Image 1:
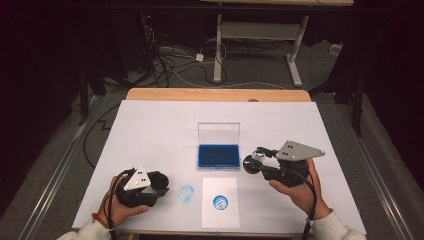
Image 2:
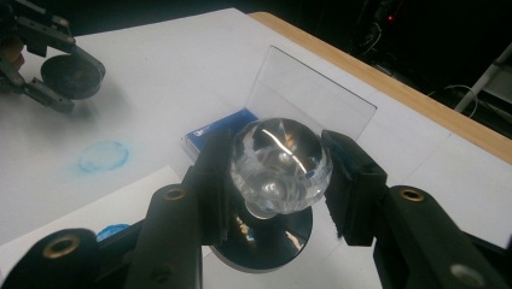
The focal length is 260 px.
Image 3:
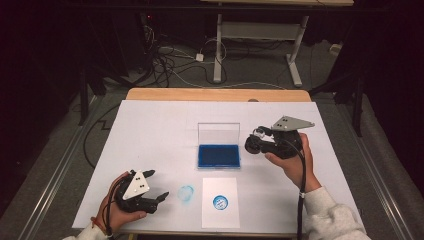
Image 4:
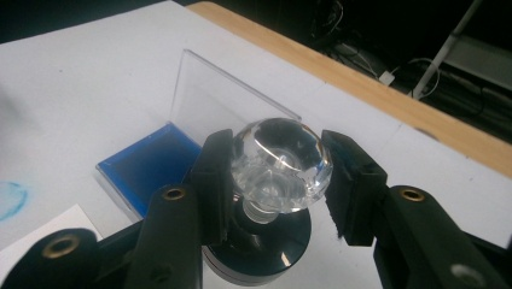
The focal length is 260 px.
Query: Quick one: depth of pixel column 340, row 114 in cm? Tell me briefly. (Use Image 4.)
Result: It's 34.4 cm away.
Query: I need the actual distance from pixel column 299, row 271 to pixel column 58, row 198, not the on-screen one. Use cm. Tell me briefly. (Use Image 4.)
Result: Roughly 22.4 cm in a straight line.
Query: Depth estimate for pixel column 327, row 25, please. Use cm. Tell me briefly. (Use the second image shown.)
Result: The camera is 138.9 cm from pixel column 327, row 25.
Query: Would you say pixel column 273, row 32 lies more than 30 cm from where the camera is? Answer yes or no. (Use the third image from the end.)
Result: yes
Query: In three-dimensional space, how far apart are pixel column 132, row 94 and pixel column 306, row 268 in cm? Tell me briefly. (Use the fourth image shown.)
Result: It's about 29.3 cm.
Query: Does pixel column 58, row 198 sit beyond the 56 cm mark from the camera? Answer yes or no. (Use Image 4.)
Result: no
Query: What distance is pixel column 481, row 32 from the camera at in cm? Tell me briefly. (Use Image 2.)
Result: I'd say 130.4 cm.
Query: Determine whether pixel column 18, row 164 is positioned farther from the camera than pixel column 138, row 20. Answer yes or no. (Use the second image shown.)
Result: no
